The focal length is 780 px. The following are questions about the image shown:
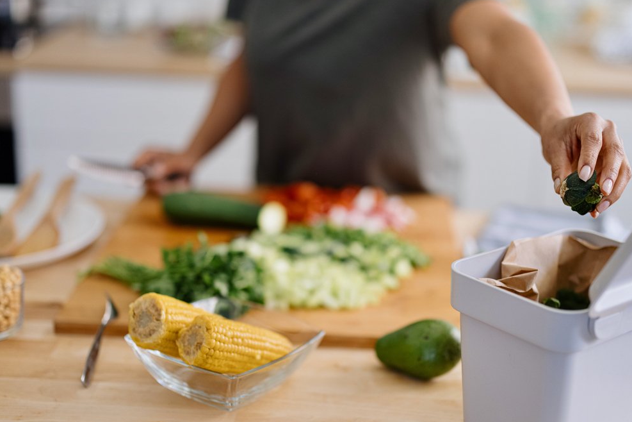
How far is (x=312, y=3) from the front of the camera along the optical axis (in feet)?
5.86

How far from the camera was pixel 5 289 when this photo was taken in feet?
3.65

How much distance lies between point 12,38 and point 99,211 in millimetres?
1669

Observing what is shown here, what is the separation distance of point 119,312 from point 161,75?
5.91 feet

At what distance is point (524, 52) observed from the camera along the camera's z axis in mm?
1209

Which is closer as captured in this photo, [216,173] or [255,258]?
[255,258]

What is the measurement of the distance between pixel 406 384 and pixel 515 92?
1.55ft

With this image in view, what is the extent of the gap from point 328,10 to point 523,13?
5.00 feet

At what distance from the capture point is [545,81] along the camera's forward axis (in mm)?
1138

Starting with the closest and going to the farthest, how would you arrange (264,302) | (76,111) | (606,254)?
(606,254), (264,302), (76,111)

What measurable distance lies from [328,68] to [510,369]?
1068 millimetres

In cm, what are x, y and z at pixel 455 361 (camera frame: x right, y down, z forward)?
(19, 20, 103)

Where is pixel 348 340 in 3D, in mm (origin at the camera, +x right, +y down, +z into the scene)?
(49, 195, 1164)

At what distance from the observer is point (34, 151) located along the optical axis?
9.94 feet

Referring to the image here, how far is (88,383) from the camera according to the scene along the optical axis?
1037mm

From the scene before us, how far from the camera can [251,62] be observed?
1.89 m

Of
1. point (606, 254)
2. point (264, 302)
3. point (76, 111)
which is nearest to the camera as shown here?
point (606, 254)

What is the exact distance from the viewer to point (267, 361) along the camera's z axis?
3.25 feet

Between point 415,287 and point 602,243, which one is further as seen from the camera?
point 415,287

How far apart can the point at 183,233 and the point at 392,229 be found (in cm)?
43

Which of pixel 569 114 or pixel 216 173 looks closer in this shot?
pixel 569 114

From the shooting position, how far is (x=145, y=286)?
1.26m

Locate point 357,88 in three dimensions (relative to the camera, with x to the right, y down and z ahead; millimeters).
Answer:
(95, -278, 1779)
